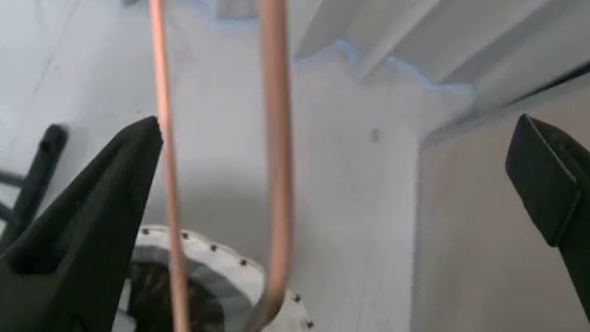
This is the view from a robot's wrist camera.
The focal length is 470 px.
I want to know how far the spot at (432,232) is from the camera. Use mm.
1140 mm
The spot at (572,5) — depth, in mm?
906 mm
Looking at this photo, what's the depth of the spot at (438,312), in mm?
1058 mm
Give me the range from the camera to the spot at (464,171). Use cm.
109.3 cm
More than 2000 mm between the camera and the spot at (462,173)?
no
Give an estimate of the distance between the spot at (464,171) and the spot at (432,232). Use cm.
16.9 cm
